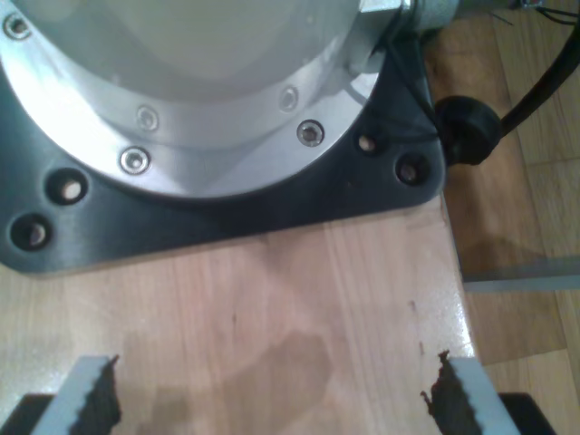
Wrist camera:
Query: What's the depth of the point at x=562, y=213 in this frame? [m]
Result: around 1.013 metres
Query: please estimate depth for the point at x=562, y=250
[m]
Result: around 1.003 metres
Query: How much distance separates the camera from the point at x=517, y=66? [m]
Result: around 1.066 metres
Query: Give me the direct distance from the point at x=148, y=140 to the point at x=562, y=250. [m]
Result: around 1.023 metres
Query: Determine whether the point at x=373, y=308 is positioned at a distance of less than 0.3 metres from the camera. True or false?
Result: true
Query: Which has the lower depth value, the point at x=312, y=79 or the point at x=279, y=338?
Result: the point at x=312, y=79
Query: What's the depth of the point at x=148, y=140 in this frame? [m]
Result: around 0.125 metres
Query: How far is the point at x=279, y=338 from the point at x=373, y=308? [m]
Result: around 0.033 metres
